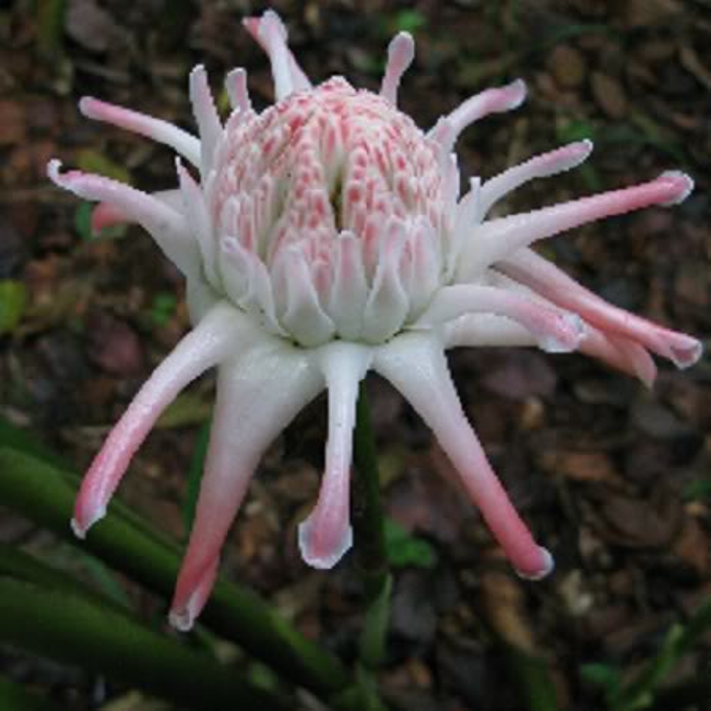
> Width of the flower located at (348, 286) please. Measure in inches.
5.6
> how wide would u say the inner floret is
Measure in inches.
2.3
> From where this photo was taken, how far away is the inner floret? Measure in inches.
16.1
